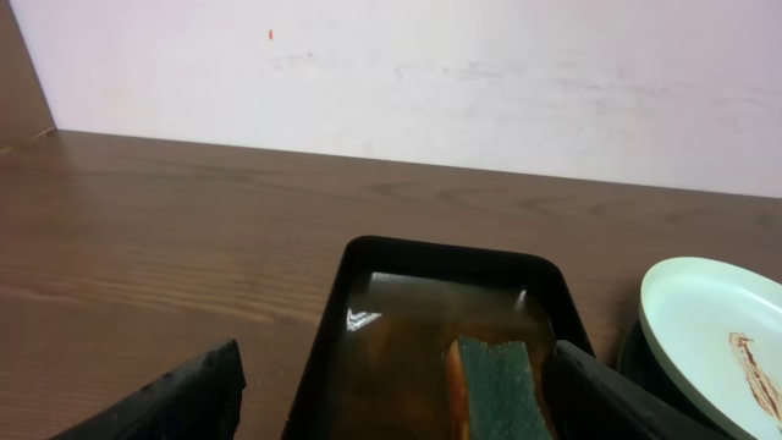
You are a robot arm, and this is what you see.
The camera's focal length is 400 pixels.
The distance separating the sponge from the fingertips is 176 mm.
